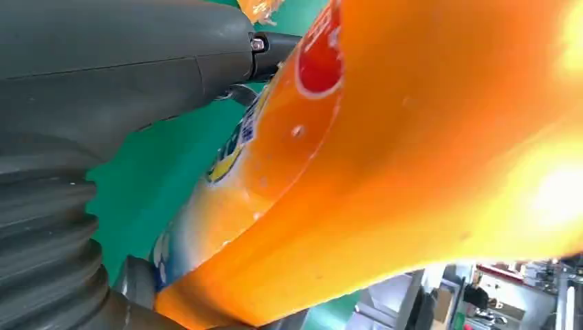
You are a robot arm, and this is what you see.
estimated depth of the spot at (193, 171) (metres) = 0.327
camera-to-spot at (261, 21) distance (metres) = 0.355
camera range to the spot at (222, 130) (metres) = 0.346
